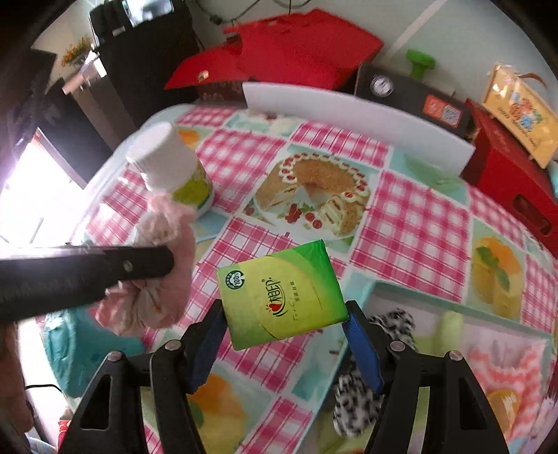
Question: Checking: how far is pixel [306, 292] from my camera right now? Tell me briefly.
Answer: 10.4 cm, roughly.

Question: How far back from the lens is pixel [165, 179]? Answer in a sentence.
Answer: Pixel [165, 179] sits about 15.9 cm away.

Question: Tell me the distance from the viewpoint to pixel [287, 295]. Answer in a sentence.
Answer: It's roughly 10.5 cm from the lens.

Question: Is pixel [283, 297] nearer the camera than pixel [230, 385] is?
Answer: Yes.

